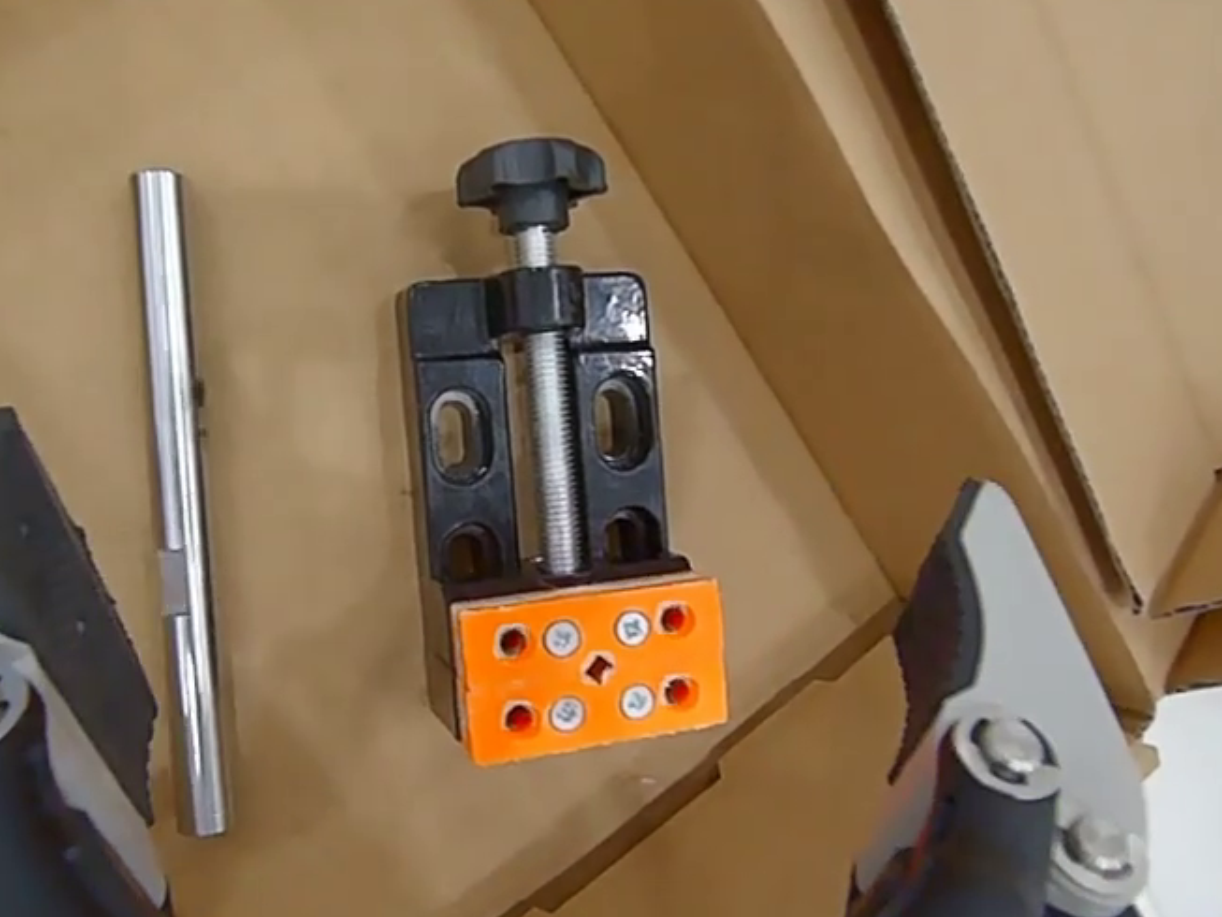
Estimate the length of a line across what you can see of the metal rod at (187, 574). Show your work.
Real size ≈ 15.7 cm
Opposite edges: (156, 168), (207, 836)
Size in the image = √((207 − 156)² + (836 − 168)²) = 670 px
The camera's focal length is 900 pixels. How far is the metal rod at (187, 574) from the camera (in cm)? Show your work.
Distance from the camera = focal length × real size / size in the image = 900 × 15.7 / 670 = 21.1 cm
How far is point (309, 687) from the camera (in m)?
0.22
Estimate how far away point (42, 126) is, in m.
0.20
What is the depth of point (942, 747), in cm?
8.1
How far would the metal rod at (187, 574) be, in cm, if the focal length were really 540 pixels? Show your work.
Distance from the camera = focal length × real size / size in the image = 540 × 15.7 / 670 = 12.7 cm
